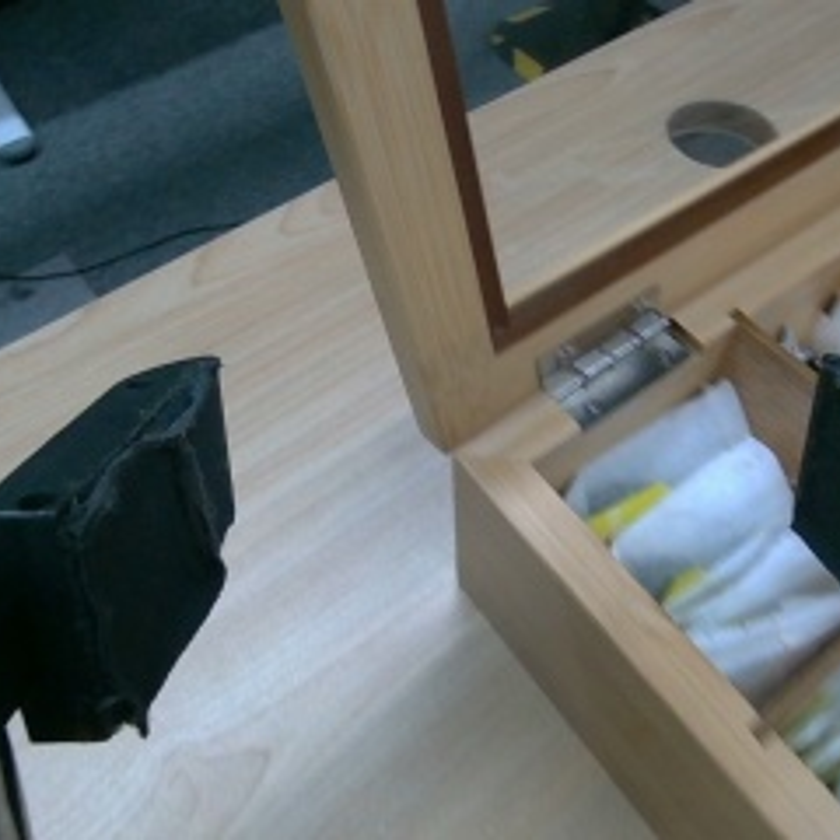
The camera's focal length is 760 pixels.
When painting this scene from back to front, would the hinge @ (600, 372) be painted before the lid? No
Pushing a blind up over this picture from the bottom, which disappears first: the hinge or the lid? The hinge
Which way, right or left, is the wrong direction to pan the camera to centre the hinge? Left
In a depth map from this camera where larger values mean farther, would the lid have a larger value than the hinge? Yes
If I pad the canvas so the hinge ends up centred, which side needs no padding, right or left? Left
